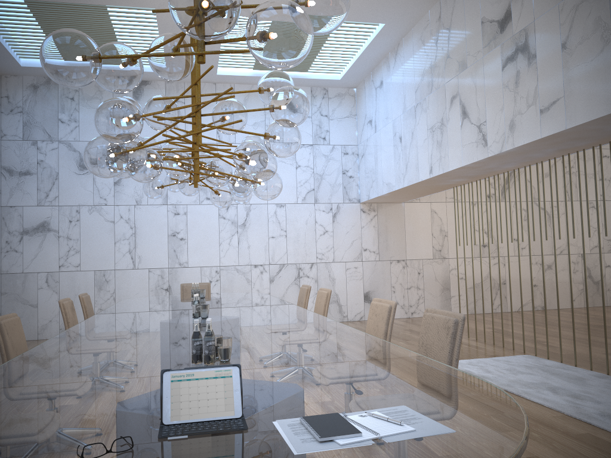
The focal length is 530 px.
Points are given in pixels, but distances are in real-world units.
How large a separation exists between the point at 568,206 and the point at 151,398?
12517mm

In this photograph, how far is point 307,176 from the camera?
11125mm

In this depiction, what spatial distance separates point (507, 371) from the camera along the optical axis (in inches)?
231

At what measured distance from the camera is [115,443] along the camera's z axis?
138 cm

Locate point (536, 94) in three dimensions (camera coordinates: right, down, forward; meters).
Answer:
(2.42, -1.41, 5.55)

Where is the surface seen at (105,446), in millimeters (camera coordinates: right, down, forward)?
(-518, 564, 1368)

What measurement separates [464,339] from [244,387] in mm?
6854

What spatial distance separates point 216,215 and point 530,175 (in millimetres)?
6089

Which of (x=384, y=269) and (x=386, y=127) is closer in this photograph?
(x=386, y=127)

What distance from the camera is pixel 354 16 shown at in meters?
8.07

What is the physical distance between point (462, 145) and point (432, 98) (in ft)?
3.93

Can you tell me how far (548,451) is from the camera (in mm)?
3521

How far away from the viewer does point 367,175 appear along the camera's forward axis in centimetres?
1085

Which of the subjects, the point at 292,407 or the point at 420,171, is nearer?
the point at 292,407

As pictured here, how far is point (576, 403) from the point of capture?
14.9 ft

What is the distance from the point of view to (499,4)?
20.2 ft

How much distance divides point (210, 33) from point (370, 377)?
4.96 feet

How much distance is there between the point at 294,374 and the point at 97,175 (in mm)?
2069

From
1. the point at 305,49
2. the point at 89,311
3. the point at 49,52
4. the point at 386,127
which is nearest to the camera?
the point at 305,49

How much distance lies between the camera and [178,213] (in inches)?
414

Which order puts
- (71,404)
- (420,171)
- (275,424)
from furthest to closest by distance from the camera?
(420,171), (71,404), (275,424)

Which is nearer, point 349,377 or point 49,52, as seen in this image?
point 349,377

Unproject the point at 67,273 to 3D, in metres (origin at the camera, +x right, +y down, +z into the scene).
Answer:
(-4.50, 0.84, 10.01)
